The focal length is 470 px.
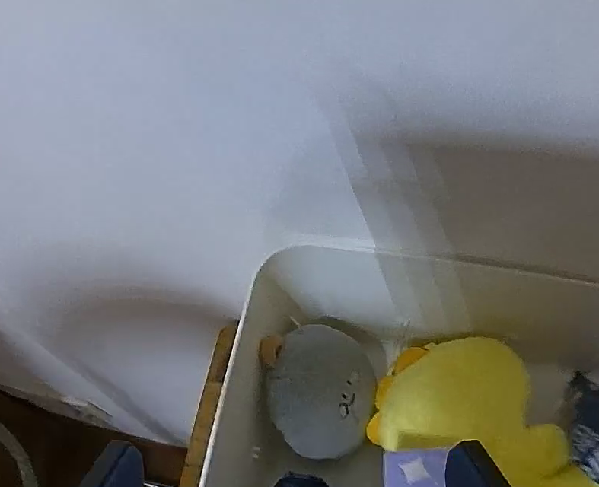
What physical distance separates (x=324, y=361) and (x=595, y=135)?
145 mm

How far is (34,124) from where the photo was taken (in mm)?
170

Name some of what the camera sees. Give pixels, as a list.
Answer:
- white bin (213, 447)

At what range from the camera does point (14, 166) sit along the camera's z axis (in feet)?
0.63

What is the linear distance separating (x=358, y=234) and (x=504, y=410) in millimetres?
96

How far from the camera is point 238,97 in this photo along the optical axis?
0.496ft

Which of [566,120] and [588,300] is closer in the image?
[566,120]

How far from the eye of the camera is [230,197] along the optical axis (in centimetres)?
19.0

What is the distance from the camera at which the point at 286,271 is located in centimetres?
20.4

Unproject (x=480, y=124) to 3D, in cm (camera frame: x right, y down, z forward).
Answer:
(5.8, -4.0, 14.0)

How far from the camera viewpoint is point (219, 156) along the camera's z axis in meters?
0.17

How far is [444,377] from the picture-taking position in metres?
0.18

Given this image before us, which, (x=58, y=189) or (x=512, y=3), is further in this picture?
(x=58, y=189)

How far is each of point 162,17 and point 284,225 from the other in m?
0.10

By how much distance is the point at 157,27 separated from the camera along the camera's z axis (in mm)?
133

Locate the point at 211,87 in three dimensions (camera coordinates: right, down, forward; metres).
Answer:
(-0.029, -0.054, 0.150)

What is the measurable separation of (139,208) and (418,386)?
0.14 metres
